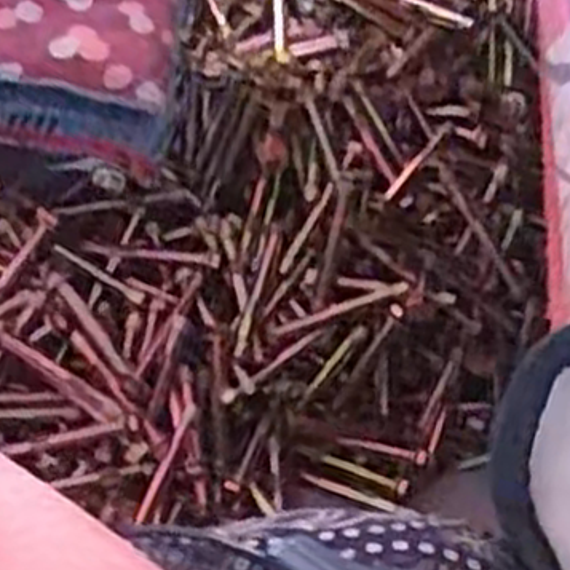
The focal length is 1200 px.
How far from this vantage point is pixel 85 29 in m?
0.762

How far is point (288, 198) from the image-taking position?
89.3cm

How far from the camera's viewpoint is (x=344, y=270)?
860mm

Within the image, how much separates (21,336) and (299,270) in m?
0.201

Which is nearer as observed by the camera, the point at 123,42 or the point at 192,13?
the point at 123,42

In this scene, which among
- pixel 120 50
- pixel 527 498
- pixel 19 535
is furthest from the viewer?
pixel 120 50

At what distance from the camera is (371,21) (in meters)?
0.916

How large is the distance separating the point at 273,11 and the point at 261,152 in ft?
0.388

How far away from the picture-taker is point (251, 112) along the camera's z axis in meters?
0.871

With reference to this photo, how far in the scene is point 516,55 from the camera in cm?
94.4

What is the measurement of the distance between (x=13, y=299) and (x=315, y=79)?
0.264 m

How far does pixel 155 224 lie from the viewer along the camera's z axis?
87.7 centimetres

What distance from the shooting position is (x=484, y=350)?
869 millimetres

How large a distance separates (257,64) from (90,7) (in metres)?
0.141

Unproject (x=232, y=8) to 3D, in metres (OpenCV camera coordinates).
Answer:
(-0.042, -0.216, 0.937)

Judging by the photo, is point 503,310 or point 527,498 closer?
point 527,498

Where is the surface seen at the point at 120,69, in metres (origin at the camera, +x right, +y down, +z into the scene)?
(-0.104, -0.137, 0.753)

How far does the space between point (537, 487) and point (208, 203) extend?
1.822 ft

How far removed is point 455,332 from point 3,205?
33.7cm

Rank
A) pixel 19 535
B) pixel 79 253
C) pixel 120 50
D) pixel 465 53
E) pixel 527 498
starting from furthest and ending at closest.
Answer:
pixel 465 53
pixel 79 253
pixel 120 50
pixel 527 498
pixel 19 535

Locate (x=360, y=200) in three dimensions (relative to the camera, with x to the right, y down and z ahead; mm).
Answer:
(52, -59, 841)

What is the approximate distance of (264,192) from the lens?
863mm

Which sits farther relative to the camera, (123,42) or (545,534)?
(123,42)
